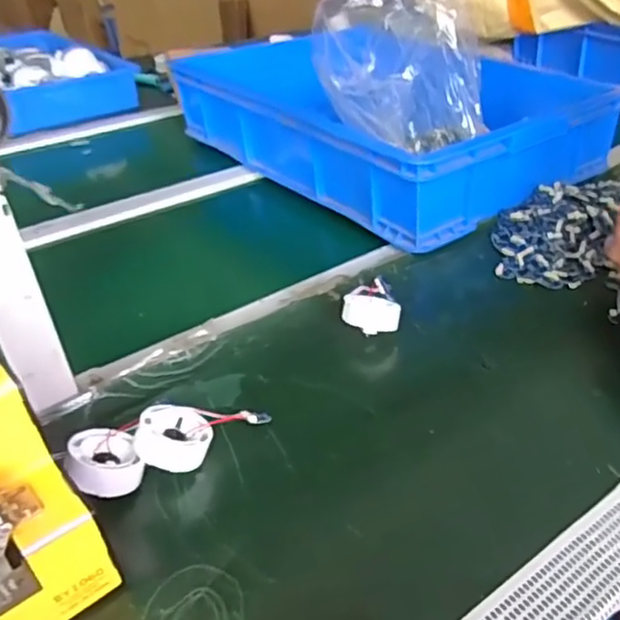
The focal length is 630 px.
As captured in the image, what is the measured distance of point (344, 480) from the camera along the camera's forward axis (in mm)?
481

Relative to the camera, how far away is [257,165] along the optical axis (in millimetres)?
963

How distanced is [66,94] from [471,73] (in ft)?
2.49

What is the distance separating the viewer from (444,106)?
0.78 metres

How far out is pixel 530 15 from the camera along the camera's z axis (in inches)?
47.81

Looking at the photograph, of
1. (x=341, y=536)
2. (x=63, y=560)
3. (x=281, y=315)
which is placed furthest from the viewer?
(x=281, y=315)

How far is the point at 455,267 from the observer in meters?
0.73

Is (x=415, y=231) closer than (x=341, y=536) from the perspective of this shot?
No

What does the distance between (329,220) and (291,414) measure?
1.490 feet

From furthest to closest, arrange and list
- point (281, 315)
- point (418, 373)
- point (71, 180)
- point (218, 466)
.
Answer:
point (71, 180) → point (281, 315) → point (418, 373) → point (218, 466)

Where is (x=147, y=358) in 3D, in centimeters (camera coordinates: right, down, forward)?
(-14.4, 4.5, 59.1)

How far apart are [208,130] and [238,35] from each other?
1.71 meters

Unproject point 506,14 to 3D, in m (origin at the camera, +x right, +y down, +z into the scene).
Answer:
(0.392, -0.584, 1.236)

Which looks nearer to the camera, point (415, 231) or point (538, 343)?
point (538, 343)

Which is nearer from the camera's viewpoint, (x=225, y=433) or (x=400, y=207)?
(x=225, y=433)

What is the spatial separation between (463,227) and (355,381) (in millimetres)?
287

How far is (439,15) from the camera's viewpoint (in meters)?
0.75

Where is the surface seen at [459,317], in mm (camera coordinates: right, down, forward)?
(161, 8, 656)

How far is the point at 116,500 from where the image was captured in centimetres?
47.8

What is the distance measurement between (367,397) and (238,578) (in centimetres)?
19.3

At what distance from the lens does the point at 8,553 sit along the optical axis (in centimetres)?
36.3

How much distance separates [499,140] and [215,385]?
0.44 metres

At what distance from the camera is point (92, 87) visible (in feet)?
4.01
